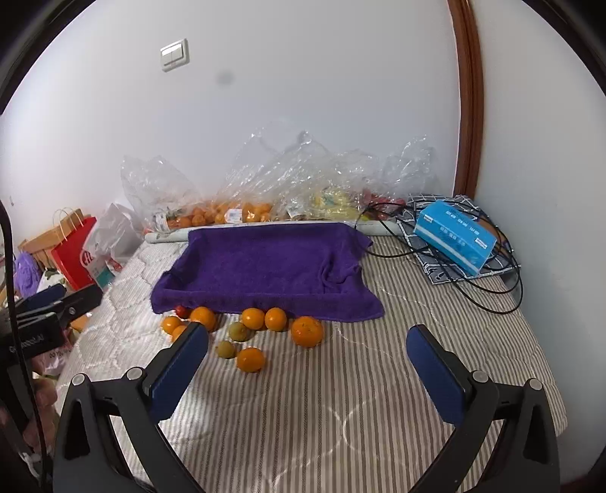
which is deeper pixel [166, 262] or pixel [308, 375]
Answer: pixel [166, 262]
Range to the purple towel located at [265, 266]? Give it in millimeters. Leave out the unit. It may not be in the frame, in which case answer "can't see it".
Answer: 440
